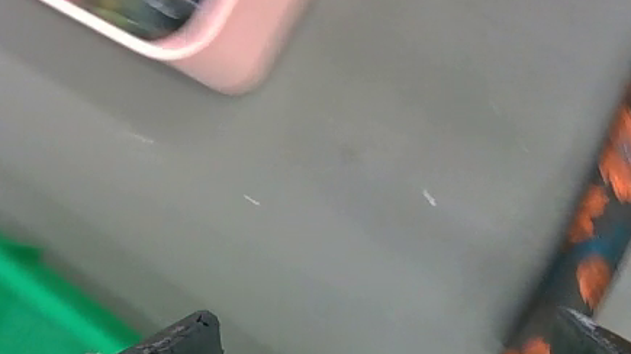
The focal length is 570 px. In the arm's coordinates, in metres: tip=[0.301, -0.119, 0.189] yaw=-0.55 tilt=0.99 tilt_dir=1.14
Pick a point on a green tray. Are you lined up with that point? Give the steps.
Green tray: at (34, 327)
Where the gripper would land if it went straight down: (445, 319)
Error right in the image ≈ -0.260 m
Error up in the image ≈ -0.004 m
Image right, in the arm's axes = (cos(yaw), sin(yaw)) = (cos(-0.55), sin(-0.55)) = (0.853, -0.523)
Image up, in the arm's axes = (-sin(yaw), cos(yaw)) = (0.523, 0.853)
Move = error right × image right + error up × image up = -0.260 × (0.853, -0.523) + (-0.004) × (0.523, 0.853) = (-0.224, 0.133) m
Target = tip + move = (0.301, -0.119) + (-0.224, 0.133) = (0.077, 0.014) m
Length of the move = √((-0.224)² + 0.133²) = 0.261 m
Lined up (within 0.02 m)? 0.261 ≥ 0.02, so no
